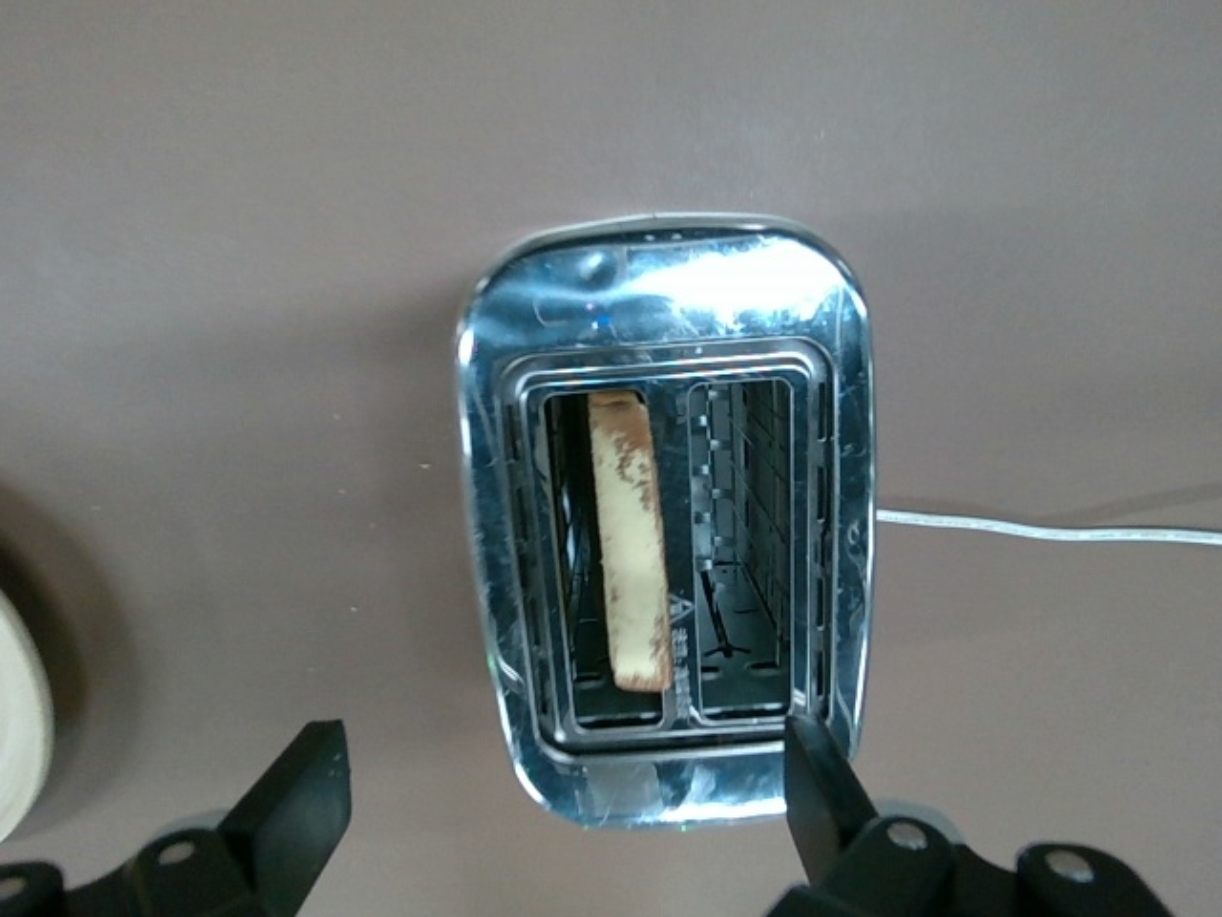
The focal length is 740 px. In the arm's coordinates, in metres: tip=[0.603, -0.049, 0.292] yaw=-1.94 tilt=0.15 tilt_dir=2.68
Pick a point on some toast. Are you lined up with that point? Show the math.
Toast: at (631, 566)
Where the gripper would land: (590, 512)
Error right in the picture ≈ 0.016 m
Error up in the picture ≈ -0.011 m
Picture right, in the arm's axes = (cos(yaw), sin(yaw)) = (cos(-1.94), sin(-1.94)) = (-0.361, -0.933)
Picture up, in the arm's axes = (-sin(yaw), cos(yaw)) = (0.933, -0.361)
Move = error right × picture right + error up × picture up = 0.016 × (-0.361, -0.933) + (-0.011) × (0.933, -0.361) = (-0.016, -0.011) m
Target = tip + move = (0.603, -0.049) + (-0.016, -0.011) = (0.587, -0.060) m
Length of the move = √((-0.016)² + (-0.011)²) = 0.019 m
Lined up (within 0.02 m)? 0.019 < 0.02, so yes
